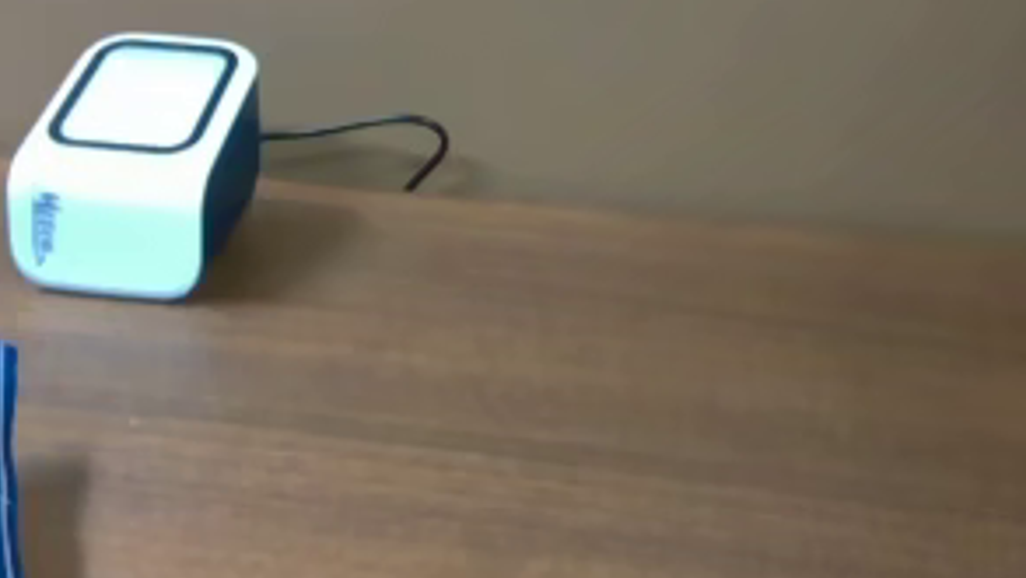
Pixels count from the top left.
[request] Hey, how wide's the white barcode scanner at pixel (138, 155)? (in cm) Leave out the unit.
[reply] 10.6
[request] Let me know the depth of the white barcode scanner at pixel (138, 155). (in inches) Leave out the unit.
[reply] 19.7
